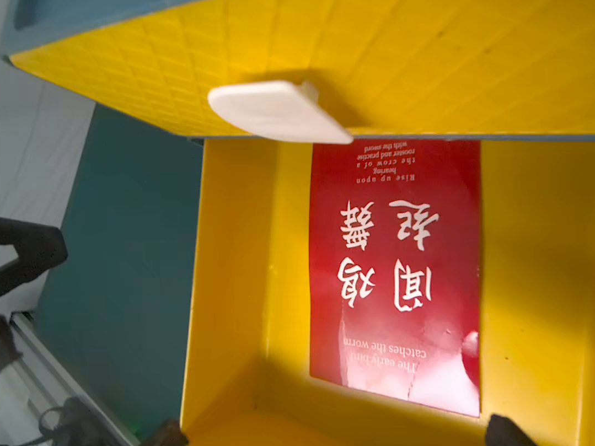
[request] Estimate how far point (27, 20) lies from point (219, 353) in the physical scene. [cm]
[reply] 16.1 centimeters
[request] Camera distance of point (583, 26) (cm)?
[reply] 5.9 centimeters
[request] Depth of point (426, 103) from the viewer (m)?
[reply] 0.095 meters
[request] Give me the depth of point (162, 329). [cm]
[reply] 41.4 centimeters
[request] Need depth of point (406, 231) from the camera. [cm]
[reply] 19.5 centimeters
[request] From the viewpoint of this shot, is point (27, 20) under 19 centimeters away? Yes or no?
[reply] yes
